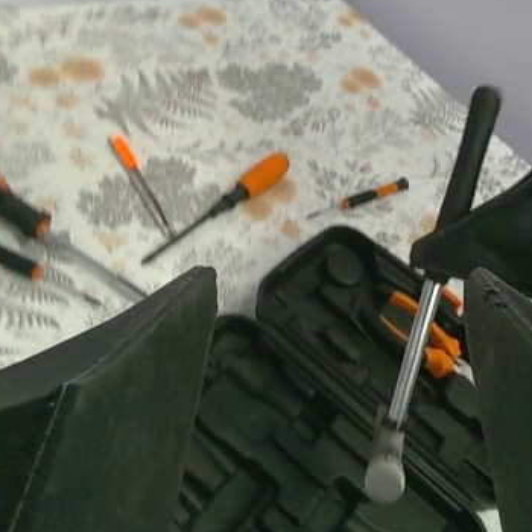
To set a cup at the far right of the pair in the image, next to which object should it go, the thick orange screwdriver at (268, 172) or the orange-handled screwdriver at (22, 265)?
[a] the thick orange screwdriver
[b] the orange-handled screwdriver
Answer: a
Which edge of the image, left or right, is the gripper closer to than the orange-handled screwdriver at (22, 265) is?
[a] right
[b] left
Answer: a
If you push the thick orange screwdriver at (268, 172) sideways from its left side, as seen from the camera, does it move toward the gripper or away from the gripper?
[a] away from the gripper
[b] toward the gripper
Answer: b
